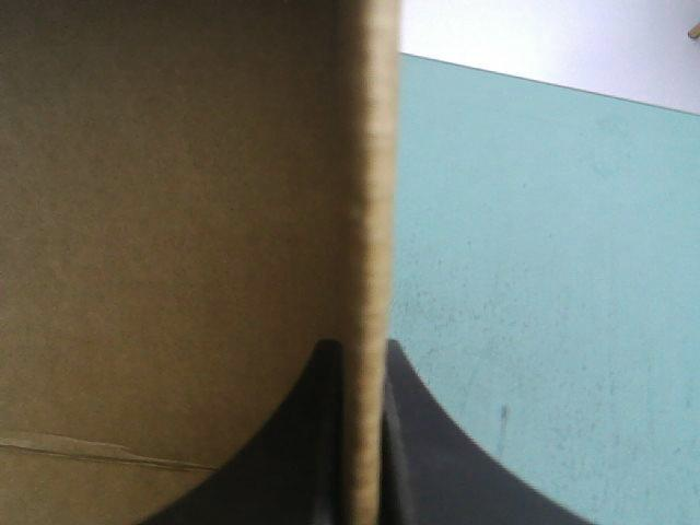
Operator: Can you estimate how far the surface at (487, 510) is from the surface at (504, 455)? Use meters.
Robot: About 0.374m
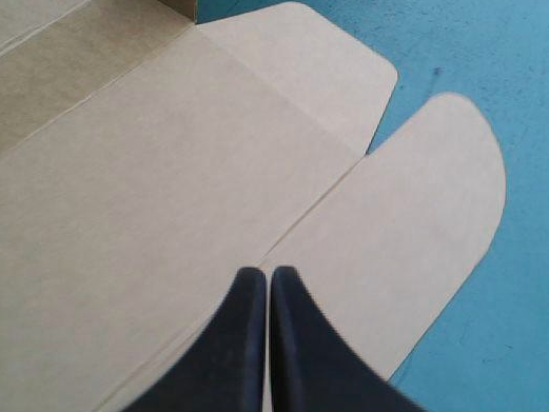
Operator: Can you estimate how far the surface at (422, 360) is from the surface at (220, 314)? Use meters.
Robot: About 0.244m
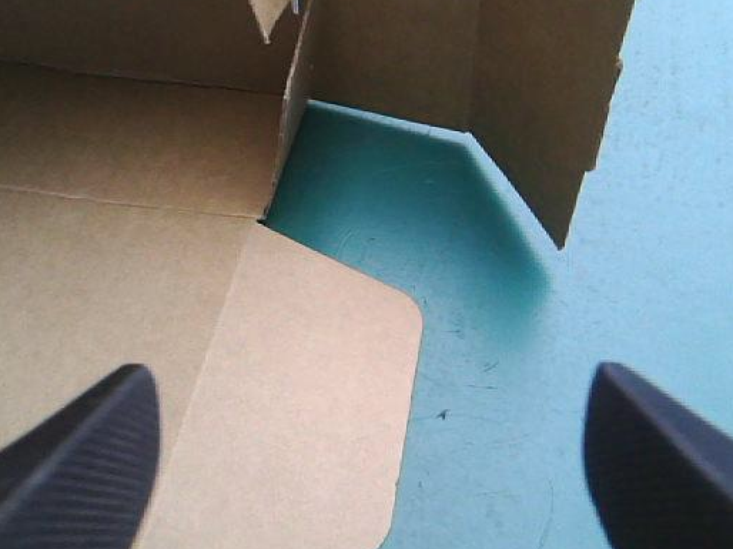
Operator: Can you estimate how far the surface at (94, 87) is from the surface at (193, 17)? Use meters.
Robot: About 0.098m
